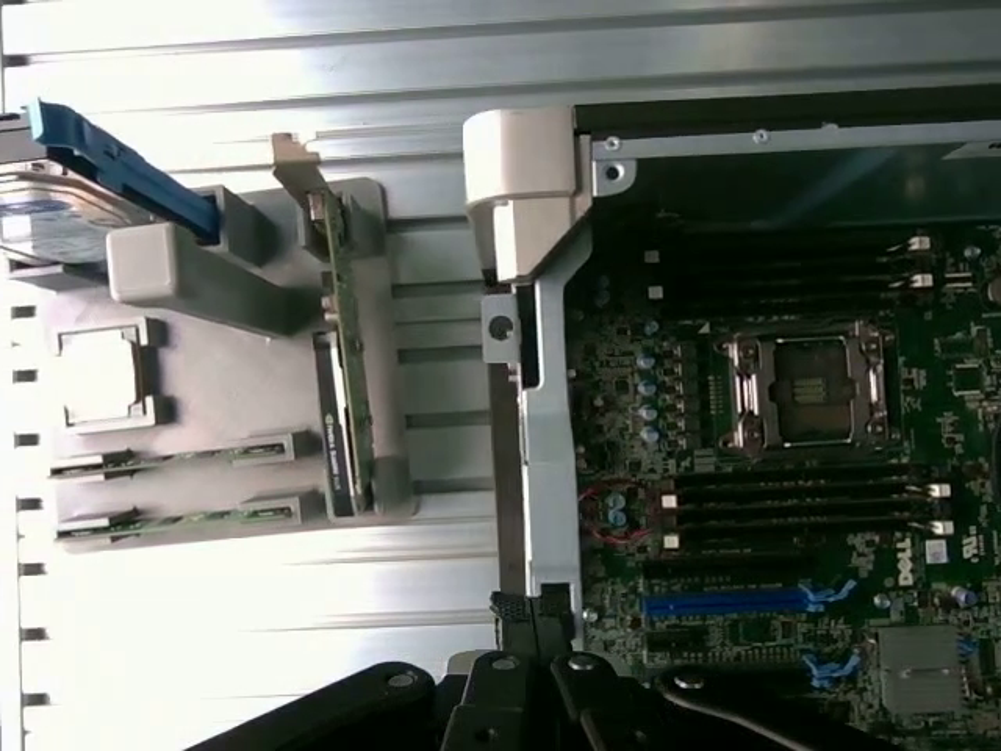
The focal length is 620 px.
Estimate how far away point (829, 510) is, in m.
0.344
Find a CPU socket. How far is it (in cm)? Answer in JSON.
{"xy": [807, 384], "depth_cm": 34.5}
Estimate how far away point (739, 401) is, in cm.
34.4
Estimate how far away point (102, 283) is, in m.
0.368
